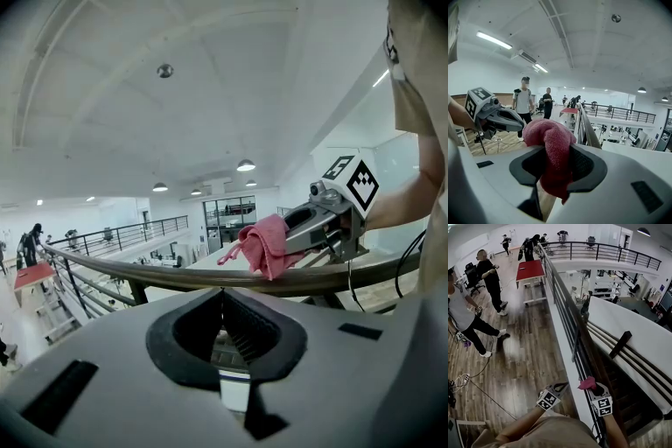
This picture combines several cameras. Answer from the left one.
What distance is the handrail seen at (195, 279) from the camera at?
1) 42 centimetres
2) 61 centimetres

1

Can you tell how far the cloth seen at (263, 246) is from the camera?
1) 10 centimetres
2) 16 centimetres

2

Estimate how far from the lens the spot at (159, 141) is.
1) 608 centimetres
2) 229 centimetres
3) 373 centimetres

3

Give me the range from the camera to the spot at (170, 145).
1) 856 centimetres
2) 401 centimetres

2

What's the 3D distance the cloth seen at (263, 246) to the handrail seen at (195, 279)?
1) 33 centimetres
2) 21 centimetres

1

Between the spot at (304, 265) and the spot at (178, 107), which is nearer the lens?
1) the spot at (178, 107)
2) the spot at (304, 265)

2

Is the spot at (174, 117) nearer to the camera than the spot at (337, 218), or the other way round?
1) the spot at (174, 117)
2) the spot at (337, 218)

2

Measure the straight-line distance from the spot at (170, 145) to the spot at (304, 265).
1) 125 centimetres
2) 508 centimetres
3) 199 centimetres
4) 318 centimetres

2

